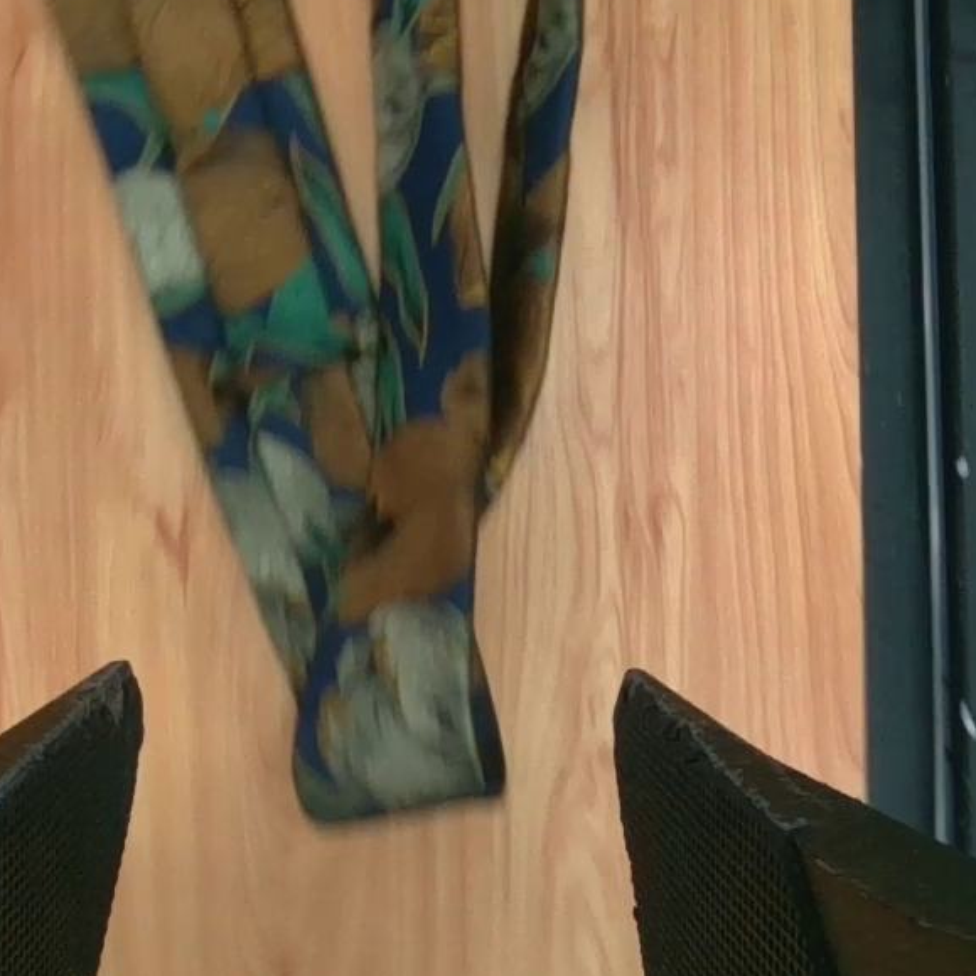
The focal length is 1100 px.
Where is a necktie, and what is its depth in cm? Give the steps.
Location: (354, 378)
Opposite edges: (307, 75), (307, 811)
Apparent span = 811 − 75 = 736 px
Real span ≈ 21.4 cm
Distance = focal length × real span ÷ apparent span = 1100 × 21.4 ÷ 736 = 32.0 cm
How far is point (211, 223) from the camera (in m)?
0.32
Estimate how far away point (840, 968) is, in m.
0.08
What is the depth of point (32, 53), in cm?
33.7
